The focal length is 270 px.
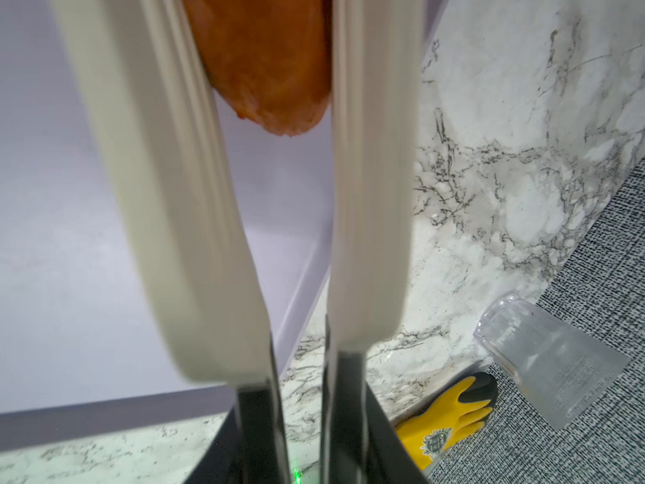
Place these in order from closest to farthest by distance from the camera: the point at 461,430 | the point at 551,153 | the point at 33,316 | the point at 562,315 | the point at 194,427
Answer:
the point at 33,316 < the point at 194,427 < the point at 551,153 < the point at 461,430 < the point at 562,315

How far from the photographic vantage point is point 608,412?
352mm

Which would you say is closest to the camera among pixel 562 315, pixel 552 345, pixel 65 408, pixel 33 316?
pixel 33 316

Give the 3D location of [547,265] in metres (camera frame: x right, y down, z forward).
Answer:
(0.246, 0.024, 0.311)

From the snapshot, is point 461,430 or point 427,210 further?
point 461,430

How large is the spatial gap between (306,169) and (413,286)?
0.135 metres

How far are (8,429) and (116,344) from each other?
5.3 cm

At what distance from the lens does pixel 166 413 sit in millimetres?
146

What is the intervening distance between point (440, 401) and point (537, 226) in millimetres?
216

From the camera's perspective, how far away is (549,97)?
0.597ft

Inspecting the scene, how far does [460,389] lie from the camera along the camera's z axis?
0.340m

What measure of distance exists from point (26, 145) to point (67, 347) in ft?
0.264

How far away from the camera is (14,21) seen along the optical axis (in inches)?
2.56

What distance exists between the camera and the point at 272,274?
14.2 cm

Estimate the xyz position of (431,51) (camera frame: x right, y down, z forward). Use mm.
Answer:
(51, -84, 127)

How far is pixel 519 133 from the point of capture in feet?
0.608

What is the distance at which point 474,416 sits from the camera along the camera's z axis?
1.157ft

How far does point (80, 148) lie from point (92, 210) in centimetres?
2.1

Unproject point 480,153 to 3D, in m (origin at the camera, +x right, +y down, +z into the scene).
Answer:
(0.100, -0.053, 0.176)

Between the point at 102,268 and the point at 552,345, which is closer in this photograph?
the point at 102,268

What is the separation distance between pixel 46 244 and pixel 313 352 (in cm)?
15.7

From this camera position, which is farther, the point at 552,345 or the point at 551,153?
the point at 552,345

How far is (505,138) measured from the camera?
0.181 m
